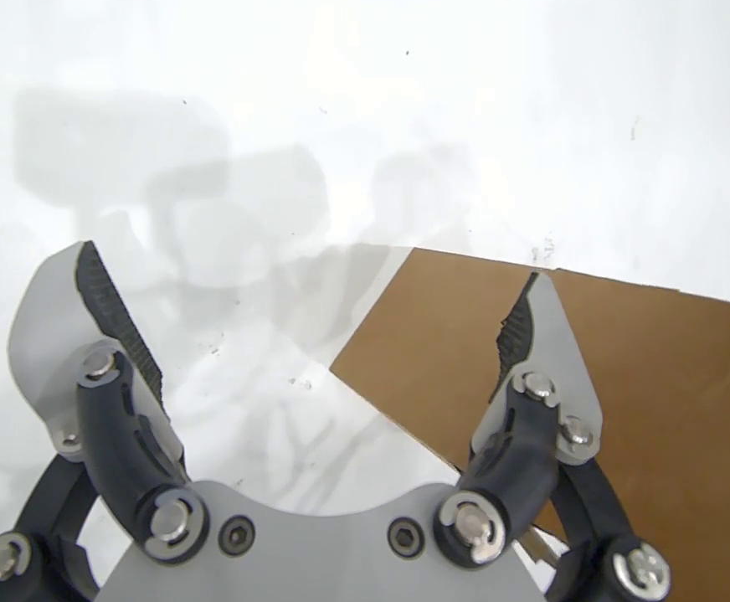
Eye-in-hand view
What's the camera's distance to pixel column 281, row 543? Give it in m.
0.058
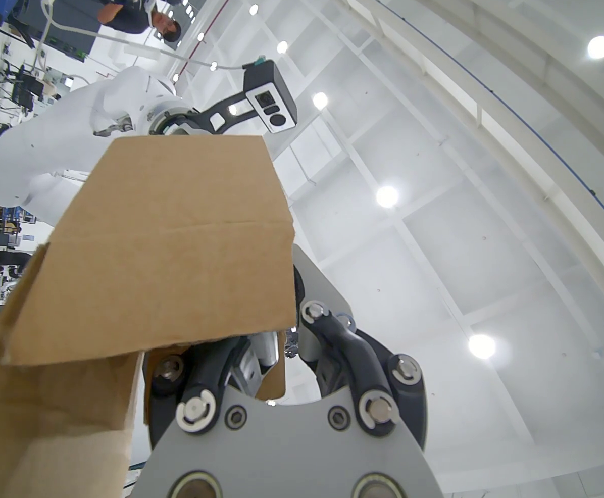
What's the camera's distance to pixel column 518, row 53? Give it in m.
3.341
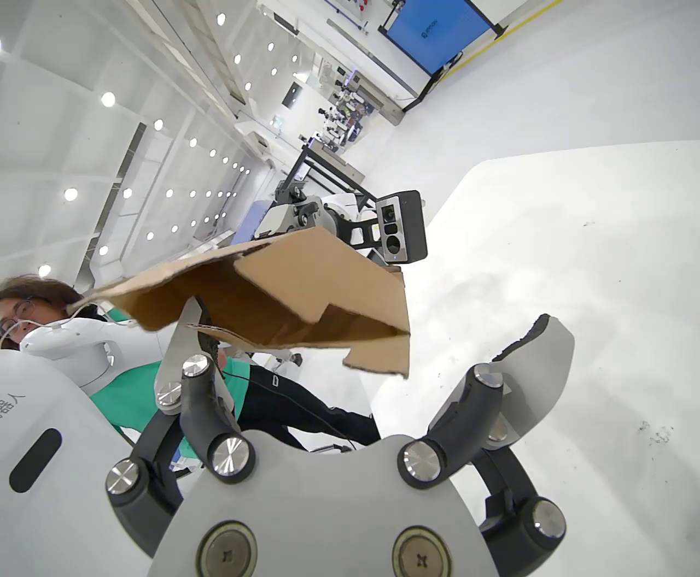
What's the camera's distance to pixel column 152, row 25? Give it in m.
3.181
